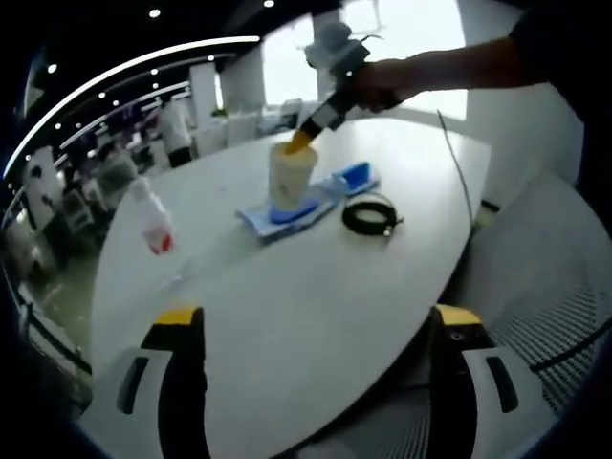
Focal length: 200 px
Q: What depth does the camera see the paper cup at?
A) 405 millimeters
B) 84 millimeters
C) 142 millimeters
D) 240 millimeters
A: D
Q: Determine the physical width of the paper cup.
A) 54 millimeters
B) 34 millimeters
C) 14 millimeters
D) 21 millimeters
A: A
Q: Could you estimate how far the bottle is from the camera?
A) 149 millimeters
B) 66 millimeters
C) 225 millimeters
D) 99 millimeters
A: C
